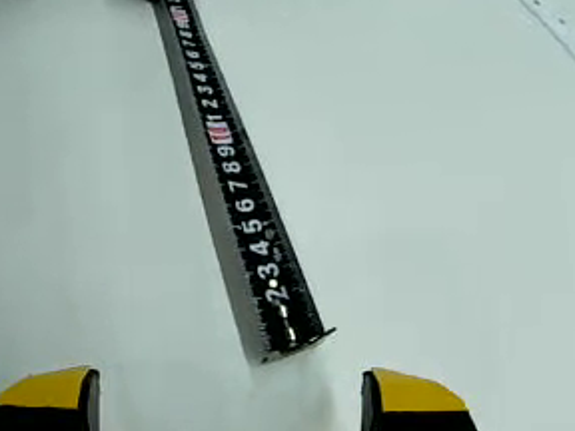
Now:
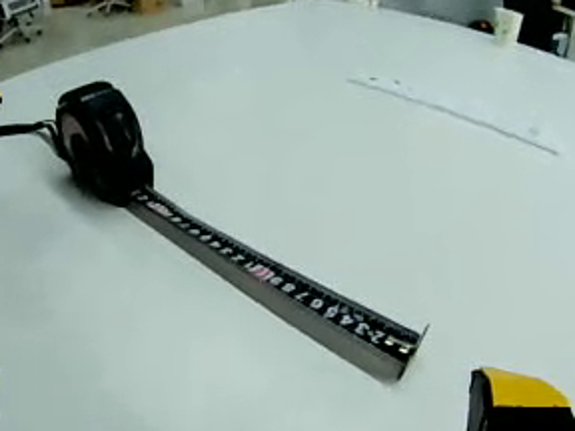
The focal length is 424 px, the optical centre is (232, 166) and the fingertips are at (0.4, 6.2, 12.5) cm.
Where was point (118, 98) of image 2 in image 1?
out of view
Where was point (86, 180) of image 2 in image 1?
out of view
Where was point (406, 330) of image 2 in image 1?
[313, 312]
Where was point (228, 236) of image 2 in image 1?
[222, 76]
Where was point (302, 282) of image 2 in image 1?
[252, 169]
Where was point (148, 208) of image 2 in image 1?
[170, 12]
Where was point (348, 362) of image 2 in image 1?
[229, 303]
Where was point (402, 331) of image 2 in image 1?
[309, 309]
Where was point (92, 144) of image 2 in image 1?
out of view
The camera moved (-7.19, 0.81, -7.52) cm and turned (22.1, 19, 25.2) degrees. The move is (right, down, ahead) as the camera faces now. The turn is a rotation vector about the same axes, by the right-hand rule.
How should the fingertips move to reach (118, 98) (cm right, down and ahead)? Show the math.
Match in image 1: out of view, so can't triangulate
Depth by eye ≈ 31.6 cm
Right of the camera ≈ -8.7 cm
Down from the camera ≈ -5.2 cm
Offset = (right, down, depth) − fingertips = (-8.7, -5.2, 31.6) − (0.4, 6.2, 12.5) = (-9.1, -11.4, 19.1) cm
Would the fingertips close on that exact spot? no
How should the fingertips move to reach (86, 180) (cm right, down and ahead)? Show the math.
Match in image 1: out of view, so can't triangulate
Depth by eye ≈ 33.9 cm
Right of the camera ≈ -12.1 cm
Down from the camera ≈ 1.2 cm
Offset = (right, down, depth) − fingertips = (-12.1, 1.2, 33.9) − (0.4, 6.2, 12.5) = (-12.5, -5.0, 21.4) cm
Would the fingertips close on that exact spot? no
